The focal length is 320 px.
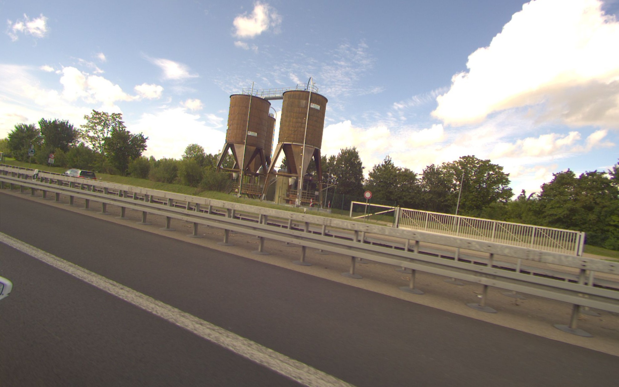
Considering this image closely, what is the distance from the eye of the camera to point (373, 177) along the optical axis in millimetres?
53139

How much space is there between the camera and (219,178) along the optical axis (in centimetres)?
3706

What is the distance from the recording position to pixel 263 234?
8.04 metres

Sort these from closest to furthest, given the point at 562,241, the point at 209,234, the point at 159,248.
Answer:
the point at 159,248
the point at 209,234
the point at 562,241

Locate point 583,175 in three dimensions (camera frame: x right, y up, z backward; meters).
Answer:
(31.74, 2.98, -37.02)

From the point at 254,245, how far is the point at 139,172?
42030 mm

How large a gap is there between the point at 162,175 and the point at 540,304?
137ft

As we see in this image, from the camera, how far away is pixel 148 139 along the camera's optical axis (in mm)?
47830

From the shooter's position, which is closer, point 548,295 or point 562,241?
point 548,295

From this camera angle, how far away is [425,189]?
48.3m

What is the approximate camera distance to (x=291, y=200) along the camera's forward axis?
164 feet

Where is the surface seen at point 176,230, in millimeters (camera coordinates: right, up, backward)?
(-4614, -926, -10920)

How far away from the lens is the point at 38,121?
61.6 m

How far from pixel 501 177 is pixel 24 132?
9233 cm

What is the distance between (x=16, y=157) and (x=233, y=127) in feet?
186

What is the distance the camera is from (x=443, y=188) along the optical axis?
47462 millimetres

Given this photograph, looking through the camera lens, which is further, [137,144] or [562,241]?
[137,144]

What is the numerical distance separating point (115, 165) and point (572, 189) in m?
59.6

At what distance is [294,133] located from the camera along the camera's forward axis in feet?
140

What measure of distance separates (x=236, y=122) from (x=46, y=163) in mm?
39460

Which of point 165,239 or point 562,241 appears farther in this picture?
point 562,241

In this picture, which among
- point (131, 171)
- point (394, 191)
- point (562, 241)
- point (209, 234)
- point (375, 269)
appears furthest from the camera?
point (394, 191)

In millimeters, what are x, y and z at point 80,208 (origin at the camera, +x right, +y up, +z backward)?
(-9748, -261, -13461)
